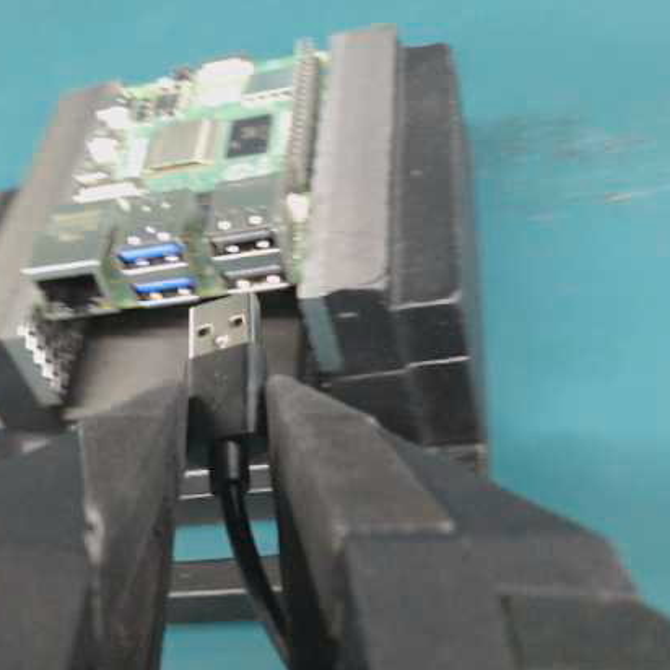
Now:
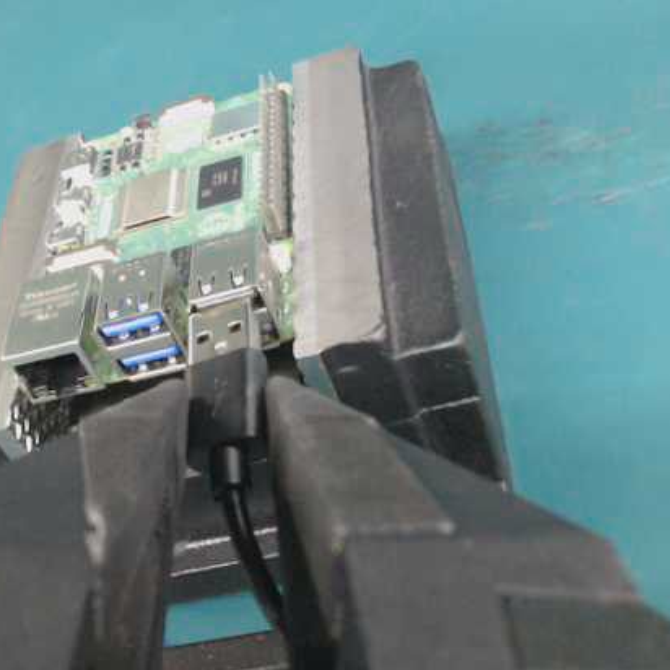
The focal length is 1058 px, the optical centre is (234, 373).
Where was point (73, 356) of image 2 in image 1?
[91, 277]
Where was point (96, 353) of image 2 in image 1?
[113, 278]
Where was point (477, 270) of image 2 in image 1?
[483, 253]
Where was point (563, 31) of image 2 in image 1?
[595, 39]
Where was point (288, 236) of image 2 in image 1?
[307, 190]
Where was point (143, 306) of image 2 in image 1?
[163, 235]
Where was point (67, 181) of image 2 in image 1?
[102, 122]
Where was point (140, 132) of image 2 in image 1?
[178, 84]
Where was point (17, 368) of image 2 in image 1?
[36, 282]
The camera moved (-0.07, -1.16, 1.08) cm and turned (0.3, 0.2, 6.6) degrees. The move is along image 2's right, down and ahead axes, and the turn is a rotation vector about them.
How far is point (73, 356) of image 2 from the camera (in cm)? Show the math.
Match in image 1: (91, 277)
Lens distortion: small
With the camera's turn undone = (91, 277) rotated by (-0.3, -0.2, -6.6) degrees = (78, 300)
Parallax in y = 300 - 356 = -56 px
Pixels from centre = 300 - 373 = -73 px
Depth = (focal length * move down - pixels from centre * move ahead) / parallax = (1058 * (-1.16) - (-73) * 1.08) / (-56) = (-1227.28 - (-78.84)) / (-56) = -1148.44 / (-56) = 20.5 cm
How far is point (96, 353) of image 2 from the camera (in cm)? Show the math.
Match in image 1: (113, 278)
Lens distortion: small
With the camera's turn undone = (113, 278) rotated by (-0.3, -0.2, -6.6) degrees = (100, 298)
Parallax in y = 298 - 353 = -55 px
Pixels from centre = 298 - 373 = -75 px
Depth = (focal length * move down - pixels from centre * move ahead) / parallax = (1058 * (-1.16) - (-75) * 1.08) / (-55) = (-1227.28 - (-81)) / (-55) = -1146.28 / (-55) = 20.8 cm
